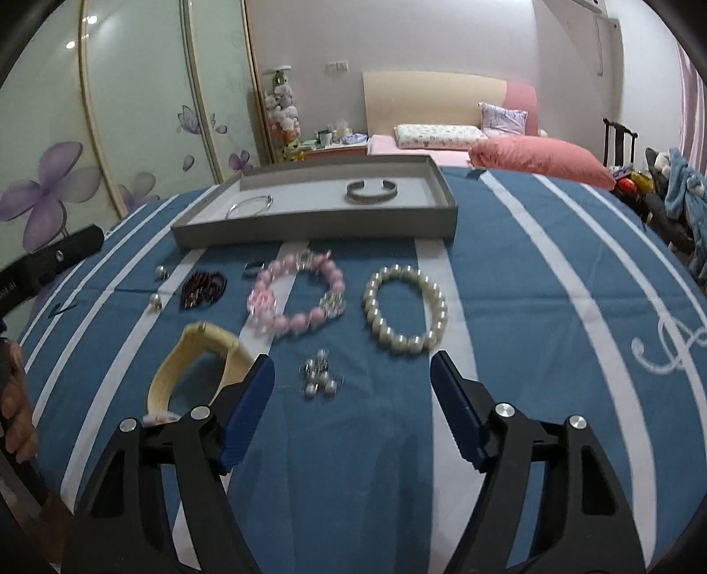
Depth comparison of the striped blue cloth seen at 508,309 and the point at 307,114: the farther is the point at 307,114.
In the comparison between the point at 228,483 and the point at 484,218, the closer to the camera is the point at 228,483.
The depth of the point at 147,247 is 33 cm.
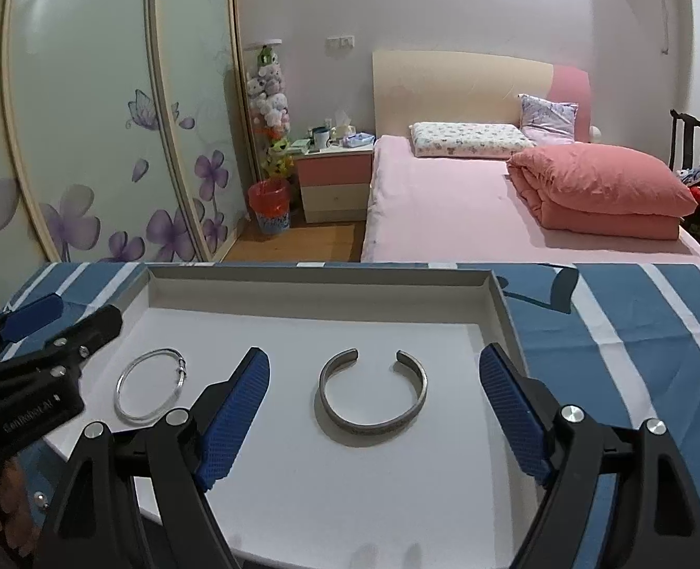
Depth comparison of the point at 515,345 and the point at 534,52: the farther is the point at 534,52.
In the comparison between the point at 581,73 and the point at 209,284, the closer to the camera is the point at 209,284.
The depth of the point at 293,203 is 206 cm.
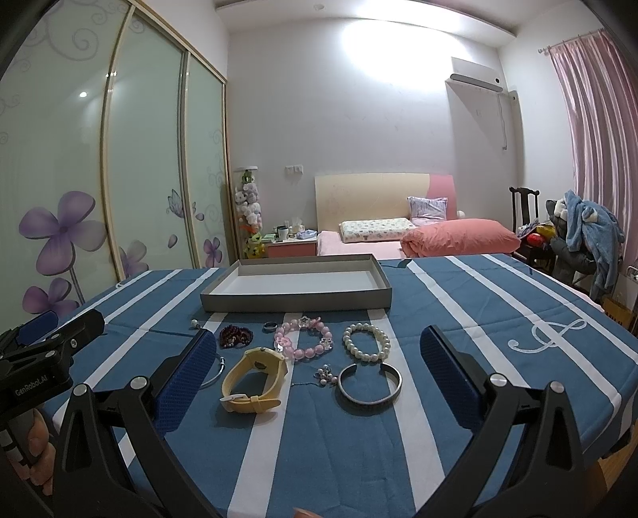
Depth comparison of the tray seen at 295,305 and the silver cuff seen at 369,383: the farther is the tray.
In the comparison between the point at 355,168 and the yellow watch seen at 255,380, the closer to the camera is the yellow watch seen at 255,380.
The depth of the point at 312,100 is 213 cm.
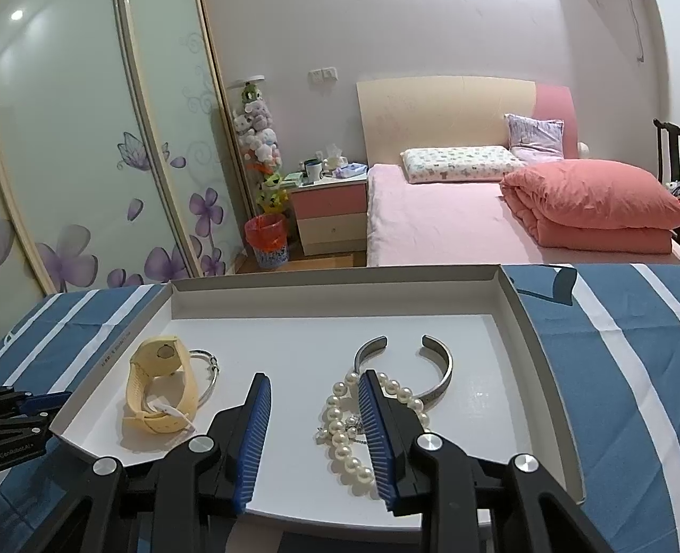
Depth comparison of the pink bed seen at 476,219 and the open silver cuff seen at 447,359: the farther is the pink bed.
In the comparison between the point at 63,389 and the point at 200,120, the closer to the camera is the point at 63,389.
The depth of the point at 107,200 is 102 cm.
